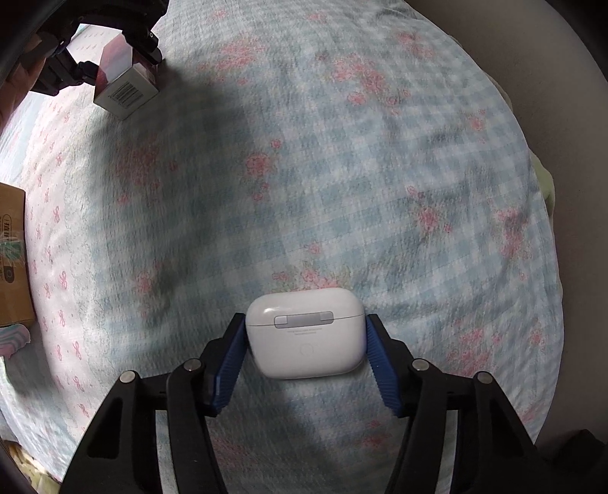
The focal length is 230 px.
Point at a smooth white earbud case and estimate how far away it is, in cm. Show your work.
Pixel: (306, 333)
Edge pixels: (247, 340), (366, 328)
Size in the image = sqrt((366 - 247)^2 + (340 - 328)^2) = 120 px
Actual size ≈ 5.6 cm
Distance from the camera = focal length * actual size / size in the image = 230 * 5.6 / 120 = 10.7 cm
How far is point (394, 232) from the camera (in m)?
0.118
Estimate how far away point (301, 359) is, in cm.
10.0
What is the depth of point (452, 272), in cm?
11.7
